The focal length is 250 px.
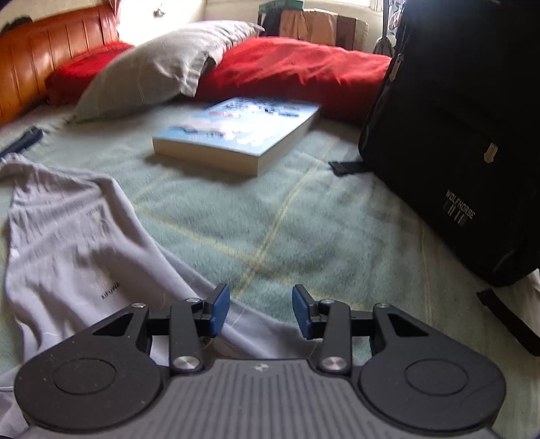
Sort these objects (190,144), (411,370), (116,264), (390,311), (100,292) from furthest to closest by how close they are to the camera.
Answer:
1. (190,144)
2. (116,264)
3. (100,292)
4. (390,311)
5. (411,370)

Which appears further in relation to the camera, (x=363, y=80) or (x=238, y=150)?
(x=363, y=80)

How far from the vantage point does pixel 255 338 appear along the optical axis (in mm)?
149

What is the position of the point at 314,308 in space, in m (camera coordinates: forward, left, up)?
(0.097, -0.021, -0.031)

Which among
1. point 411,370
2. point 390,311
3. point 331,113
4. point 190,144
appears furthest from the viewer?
point 331,113

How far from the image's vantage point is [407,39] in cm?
21.2

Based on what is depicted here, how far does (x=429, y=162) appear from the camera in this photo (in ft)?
0.771

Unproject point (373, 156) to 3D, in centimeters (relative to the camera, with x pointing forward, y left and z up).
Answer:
(31.5, -15.4, 10.6)

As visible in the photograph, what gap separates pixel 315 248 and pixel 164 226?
0.446 ft

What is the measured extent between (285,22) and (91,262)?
1657 mm

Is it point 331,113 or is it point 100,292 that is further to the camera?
point 331,113

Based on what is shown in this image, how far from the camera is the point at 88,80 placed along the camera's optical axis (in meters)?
0.606

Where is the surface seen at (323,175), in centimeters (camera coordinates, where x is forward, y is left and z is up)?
(29.3, -7.3, 6.8)

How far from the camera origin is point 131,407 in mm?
39

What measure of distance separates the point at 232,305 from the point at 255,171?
16.5cm

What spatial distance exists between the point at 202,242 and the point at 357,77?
1.467 ft

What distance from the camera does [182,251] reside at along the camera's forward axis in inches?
7.69

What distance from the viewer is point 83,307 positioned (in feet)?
0.460

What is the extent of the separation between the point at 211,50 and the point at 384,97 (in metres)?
0.449

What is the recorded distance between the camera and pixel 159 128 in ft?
1.331

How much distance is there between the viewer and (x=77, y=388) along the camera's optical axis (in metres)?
0.038

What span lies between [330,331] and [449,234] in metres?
0.239

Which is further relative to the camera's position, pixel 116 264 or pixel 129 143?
pixel 129 143
